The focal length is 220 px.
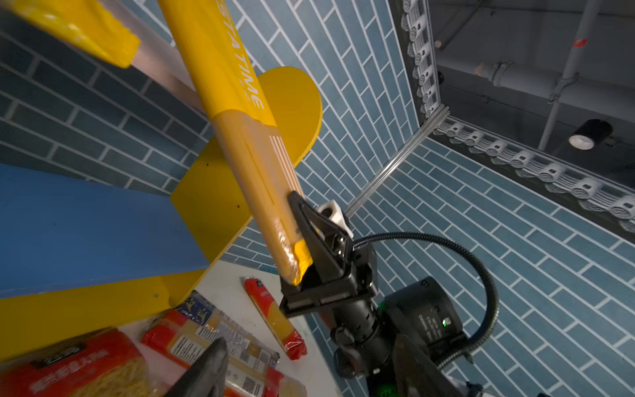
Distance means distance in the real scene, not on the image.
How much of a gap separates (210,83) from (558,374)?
34.24 inches

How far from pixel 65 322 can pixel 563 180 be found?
3.781ft

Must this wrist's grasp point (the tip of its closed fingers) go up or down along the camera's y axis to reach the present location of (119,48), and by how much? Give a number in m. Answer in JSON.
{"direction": "up", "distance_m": 0.161}

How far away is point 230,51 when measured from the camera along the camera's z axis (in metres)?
0.193

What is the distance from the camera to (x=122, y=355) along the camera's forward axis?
1.096 ft

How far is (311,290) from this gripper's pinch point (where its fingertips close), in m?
0.089

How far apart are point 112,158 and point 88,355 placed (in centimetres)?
35.7

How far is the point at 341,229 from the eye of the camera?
21.1 centimetres

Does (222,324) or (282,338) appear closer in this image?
(222,324)

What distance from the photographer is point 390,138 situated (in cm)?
85.0

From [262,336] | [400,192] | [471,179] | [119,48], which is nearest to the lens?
[119,48]

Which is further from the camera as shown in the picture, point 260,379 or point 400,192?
point 400,192

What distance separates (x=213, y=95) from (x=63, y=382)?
0.372 metres

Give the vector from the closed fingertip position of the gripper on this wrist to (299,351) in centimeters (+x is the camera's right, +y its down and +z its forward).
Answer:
(-2.8, 32.4, 57.2)

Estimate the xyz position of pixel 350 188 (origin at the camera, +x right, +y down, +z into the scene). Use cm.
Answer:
(17.0, -10.9, 91.9)

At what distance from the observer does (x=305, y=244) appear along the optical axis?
17.7 cm

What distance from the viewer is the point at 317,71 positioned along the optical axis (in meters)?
0.565

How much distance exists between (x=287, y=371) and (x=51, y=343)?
19.51 inches

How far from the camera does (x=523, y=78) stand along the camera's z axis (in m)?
1.825

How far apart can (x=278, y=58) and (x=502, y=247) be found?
777mm

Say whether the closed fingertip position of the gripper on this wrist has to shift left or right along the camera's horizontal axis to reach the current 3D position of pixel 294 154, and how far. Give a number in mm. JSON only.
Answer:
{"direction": "left", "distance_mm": 26}

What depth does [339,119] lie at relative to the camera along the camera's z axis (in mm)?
685

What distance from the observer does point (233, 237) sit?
46.3 centimetres

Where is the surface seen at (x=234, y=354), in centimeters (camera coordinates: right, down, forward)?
(-15.7, 27.2, 47.5)

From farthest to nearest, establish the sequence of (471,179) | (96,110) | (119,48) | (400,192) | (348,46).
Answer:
(400,192)
(471,179)
(348,46)
(96,110)
(119,48)

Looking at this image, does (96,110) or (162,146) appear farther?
(162,146)

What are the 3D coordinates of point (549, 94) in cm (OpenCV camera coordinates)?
(186.6, -89.1, 172.9)
